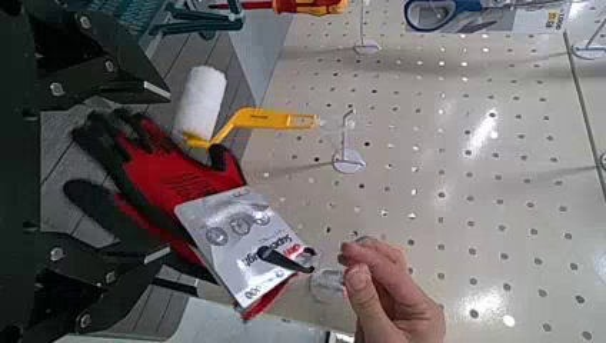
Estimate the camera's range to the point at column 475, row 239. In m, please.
0.308
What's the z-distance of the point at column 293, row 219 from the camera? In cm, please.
34.8
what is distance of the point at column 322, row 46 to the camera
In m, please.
0.482
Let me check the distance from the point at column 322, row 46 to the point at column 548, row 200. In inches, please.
14.1
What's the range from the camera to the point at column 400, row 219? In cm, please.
32.9
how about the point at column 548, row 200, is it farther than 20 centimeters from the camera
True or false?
True
